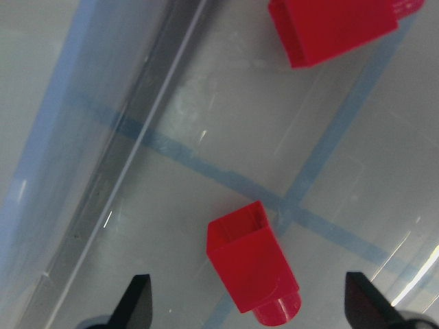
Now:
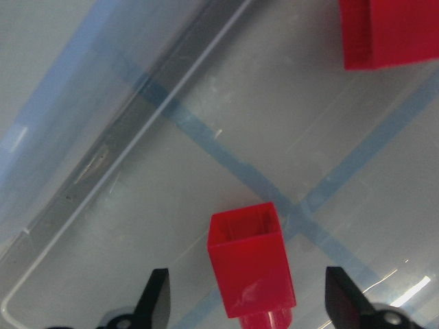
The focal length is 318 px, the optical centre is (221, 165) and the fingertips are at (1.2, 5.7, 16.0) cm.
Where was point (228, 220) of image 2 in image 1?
[223, 225]
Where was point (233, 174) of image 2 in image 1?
[219, 183]
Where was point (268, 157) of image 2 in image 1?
[246, 161]
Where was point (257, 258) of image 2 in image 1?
[253, 253]
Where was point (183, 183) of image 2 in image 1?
[176, 201]
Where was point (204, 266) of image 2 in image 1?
[212, 271]
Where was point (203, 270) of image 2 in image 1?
[213, 275]
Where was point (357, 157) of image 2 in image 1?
[327, 142]
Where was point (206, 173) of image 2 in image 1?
[195, 187]
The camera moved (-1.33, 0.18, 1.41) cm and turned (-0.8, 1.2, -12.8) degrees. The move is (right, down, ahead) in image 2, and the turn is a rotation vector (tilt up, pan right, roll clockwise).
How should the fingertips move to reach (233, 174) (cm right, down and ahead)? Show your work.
Match in image 1: (219, 183)
Lens distortion: small
Without the rotation = (219, 183) rotated by (0.8, -1.2, 12.8) degrees = (209, 177)
Parallax in x = 209 - 233 = -24 px
Pixels from centre = 209 - 221 = -12 px
Depth = (focal length * move right - pixels from centre * move ahead) / parallax = (318 * (-1.33) - (-12) * 1.41) / (-24) = (-422.94 - (-16.92)) / (-24) = -406.02 / (-24) = 16.9 cm
Right of the camera = (x - centre x) * depth / focal length = (233 - 221) * 16.9 / 318 = 0.6 cm
Down from the camera = (y - centre y) * depth / focal length = (174 - 165) * 16.9 / 318 = 0.5 cm
From the fingertips = (right, down, depth) - fingertips = (0.6, 0.5, 16.9) - (1.2, 5.7, 16.0) = (-0.6, -5.2, 0.9) cm
Would closing now pinch that exact spot? no
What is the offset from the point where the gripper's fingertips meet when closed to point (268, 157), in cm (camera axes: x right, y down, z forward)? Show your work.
Match in image 1: (246, 161)
Lens distortion: small
Without the rotation = (246, 161) rotated by (0.8, -1.2, 12.8) degrees = (240, 161)
Parallax in x = 240 - 268 = -28 px
Pixels from centre = 240 - 221 = 19 px
Depth = (focal length * move right - pixels from centre * move ahead) / parallax = (318 * (-1.33) - 19 * 1.41) / (-28) = (-422.94 - 26.79) / (-28) = -449.73 / (-28) = 16.1 cm
Right of the camera = (x - centre x) * depth / focal length = (268 - 221) * 16.1 / 318 = 2.4 cm
Down from the camera = (y - centre y) * depth / focal length = (157 - 165) * 16.1 / 318 = -0.4 cm
From the fingertips = (right, down, depth) - fingertips = (2.4, -0.4, 16.1) - (1.2, 5.7, 16.0) = (1.2, -6.1, 0.1) cm
Would closing now pinch that exact spot? no
